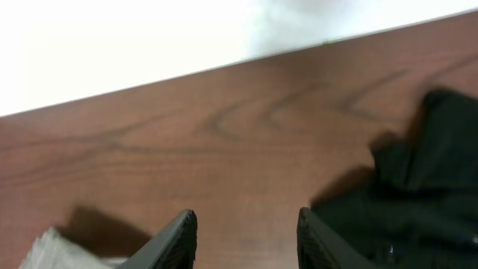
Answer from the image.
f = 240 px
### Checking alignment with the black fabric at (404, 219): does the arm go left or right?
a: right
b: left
a

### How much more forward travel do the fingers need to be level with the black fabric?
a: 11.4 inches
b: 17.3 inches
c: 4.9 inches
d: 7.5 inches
c

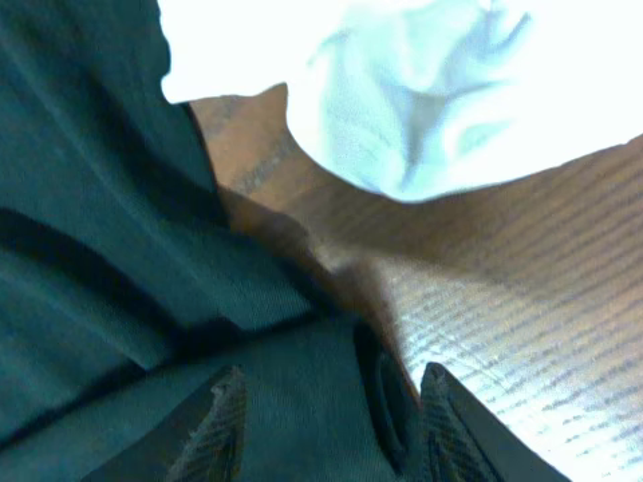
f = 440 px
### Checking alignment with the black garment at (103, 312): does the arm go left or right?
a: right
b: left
b

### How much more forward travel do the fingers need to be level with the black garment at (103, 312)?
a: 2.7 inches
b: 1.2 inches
a

